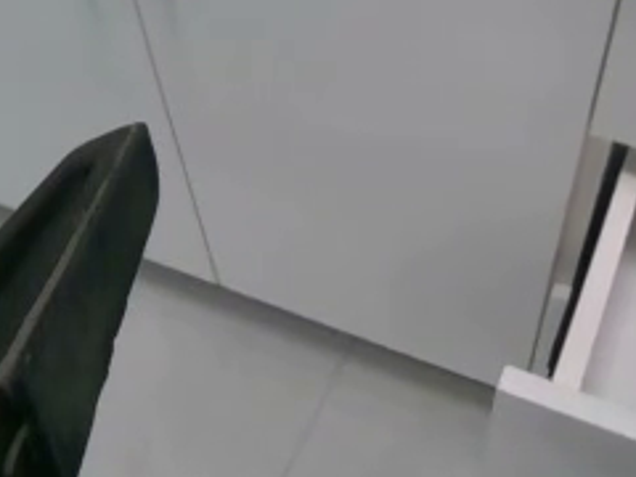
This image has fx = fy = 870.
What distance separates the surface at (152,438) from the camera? ~1.112 metres
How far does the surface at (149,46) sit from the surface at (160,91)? ~0.058 metres
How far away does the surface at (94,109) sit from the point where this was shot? ~0.909 metres
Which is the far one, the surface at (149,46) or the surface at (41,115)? The surface at (41,115)
